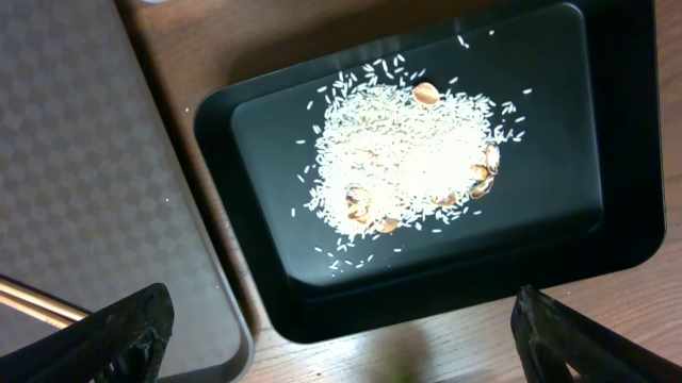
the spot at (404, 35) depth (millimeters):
203
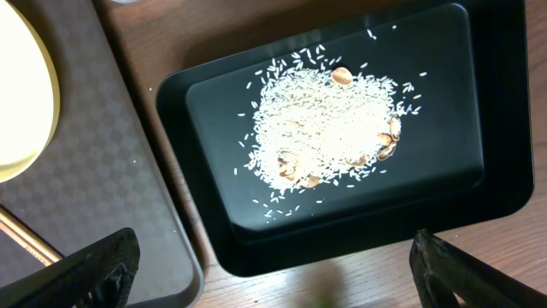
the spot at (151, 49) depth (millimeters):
238
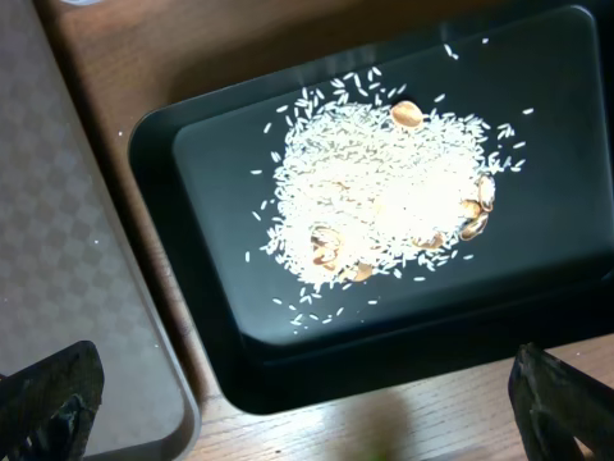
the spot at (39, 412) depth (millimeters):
74
